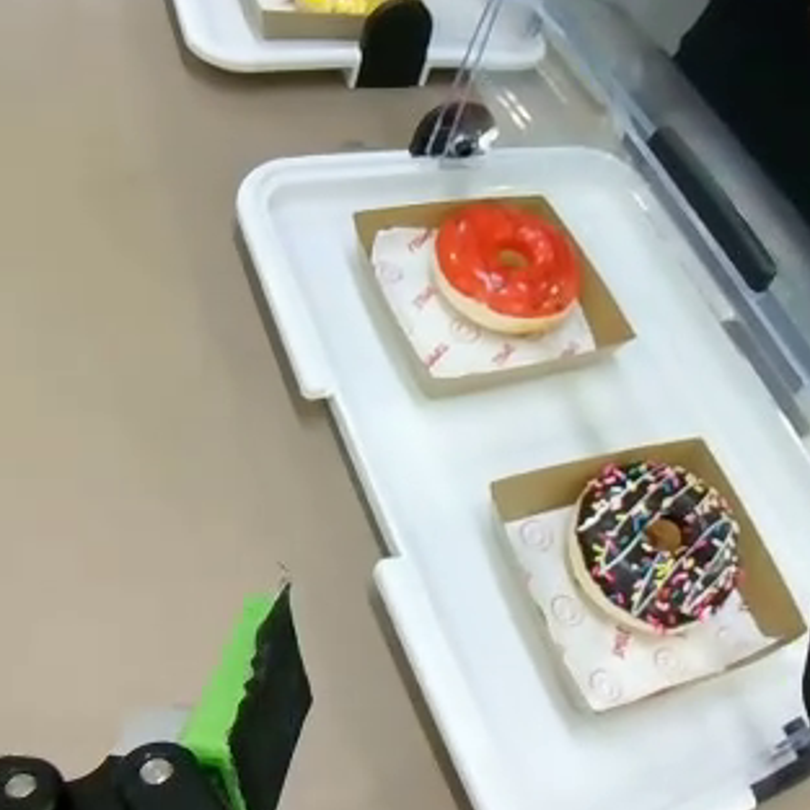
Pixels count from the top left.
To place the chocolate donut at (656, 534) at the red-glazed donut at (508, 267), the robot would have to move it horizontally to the left in the image.
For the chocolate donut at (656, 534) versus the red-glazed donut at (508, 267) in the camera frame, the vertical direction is down.
